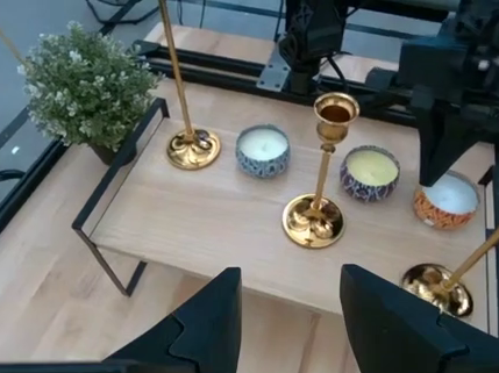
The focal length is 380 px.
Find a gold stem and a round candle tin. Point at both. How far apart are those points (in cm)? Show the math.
Gold stem: at (182, 99), depth ≈ 40.3 cm
Round candle tin: at (370, 167), depth ≈ 40.9 cm
Offset across the image ≈ 21.6 cm
Depth offset = 40.9 - 40.3 = 0.6 cm
Total distance = √(offset across the image² + depth offset²) = √(21.6² + 0.6²) = 21.6 cm
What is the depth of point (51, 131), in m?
0.514
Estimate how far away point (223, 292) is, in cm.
8.6
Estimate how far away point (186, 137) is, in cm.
45.0
